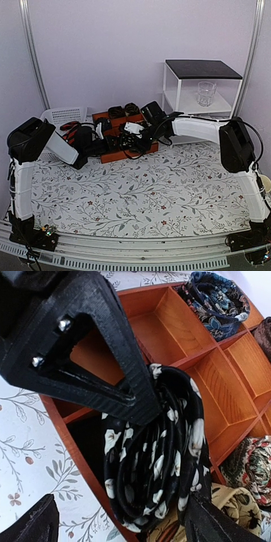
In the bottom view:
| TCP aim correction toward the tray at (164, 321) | Right 54 millimetres; up 87 millimetres. |
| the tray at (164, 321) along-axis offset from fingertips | 180 millimetres. |
